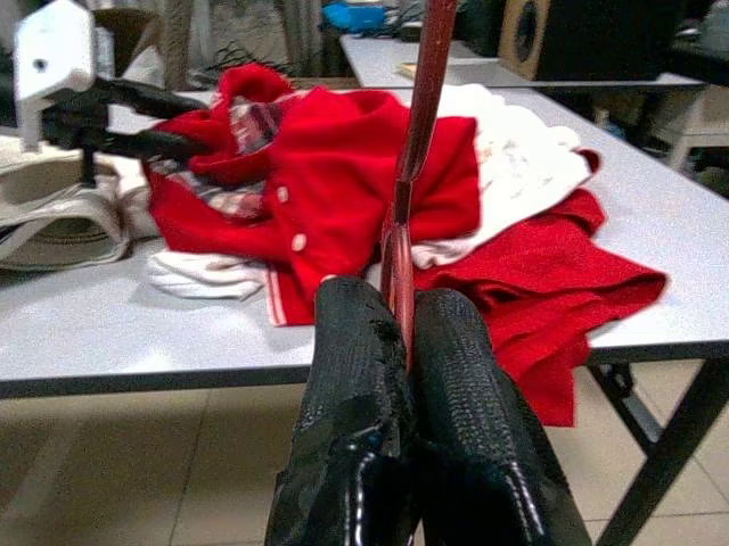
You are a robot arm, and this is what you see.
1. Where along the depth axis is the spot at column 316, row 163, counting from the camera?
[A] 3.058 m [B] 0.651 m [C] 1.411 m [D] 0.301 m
D
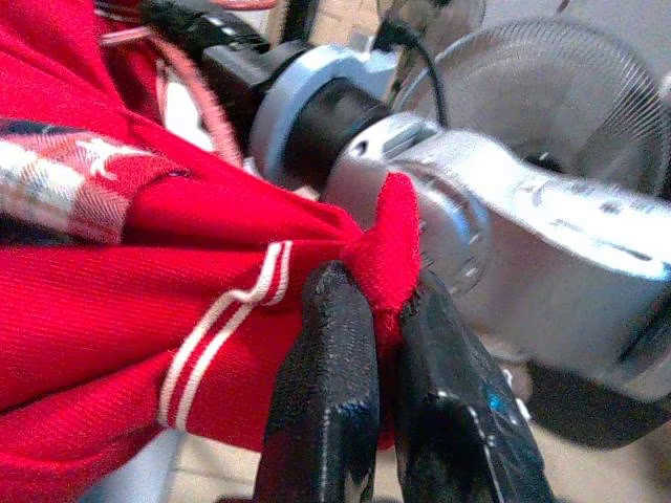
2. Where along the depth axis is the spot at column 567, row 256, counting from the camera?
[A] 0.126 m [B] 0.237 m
A
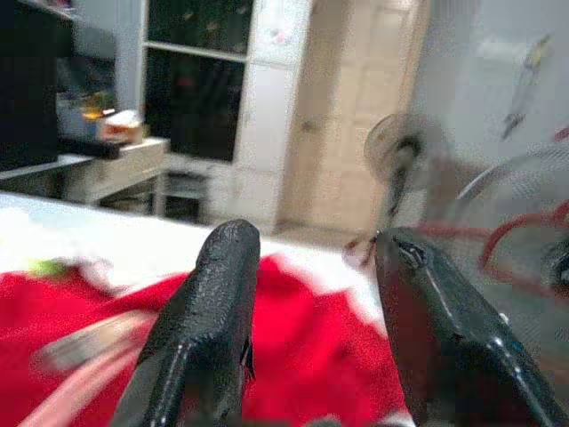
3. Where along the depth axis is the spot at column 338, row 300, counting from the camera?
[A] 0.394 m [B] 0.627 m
A
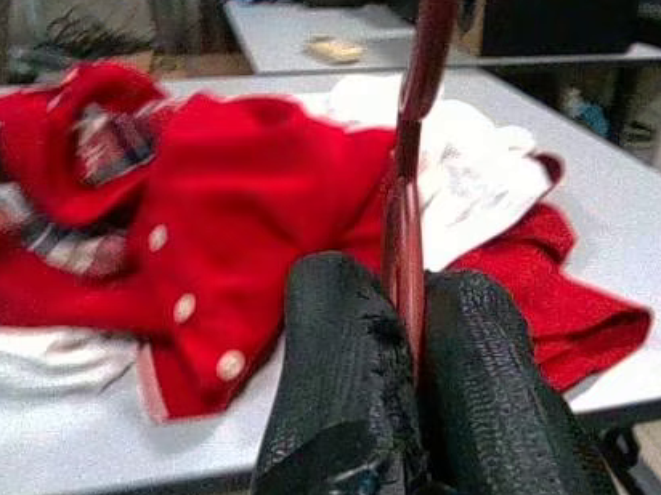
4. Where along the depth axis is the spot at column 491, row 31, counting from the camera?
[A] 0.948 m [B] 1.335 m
A
